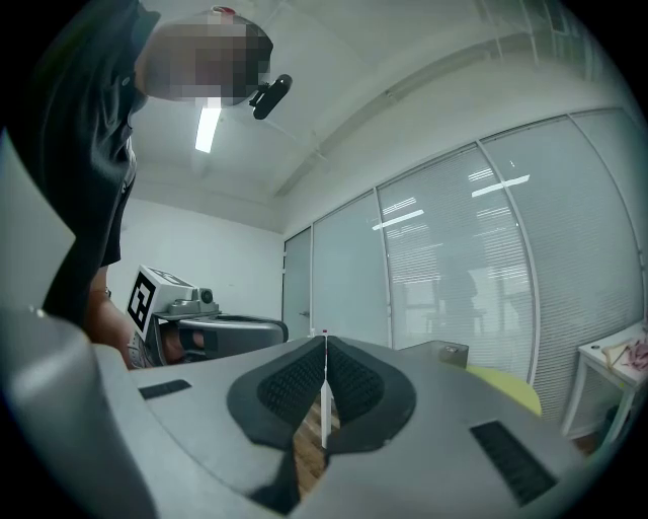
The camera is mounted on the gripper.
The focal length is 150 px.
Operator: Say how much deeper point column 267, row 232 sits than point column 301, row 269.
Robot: ~0.45 metres
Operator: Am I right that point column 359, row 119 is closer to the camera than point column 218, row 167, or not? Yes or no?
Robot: Yes
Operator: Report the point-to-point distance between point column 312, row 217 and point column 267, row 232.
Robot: ~1.01 metres
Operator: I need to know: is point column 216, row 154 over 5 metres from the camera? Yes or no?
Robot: No
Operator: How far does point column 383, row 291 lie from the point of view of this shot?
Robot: ~1.27 metres
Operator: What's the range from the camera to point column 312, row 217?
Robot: ~2.26 metres
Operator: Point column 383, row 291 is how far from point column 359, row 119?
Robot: ~2.27 metres
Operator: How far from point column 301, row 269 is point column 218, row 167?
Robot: ~2.35 metres
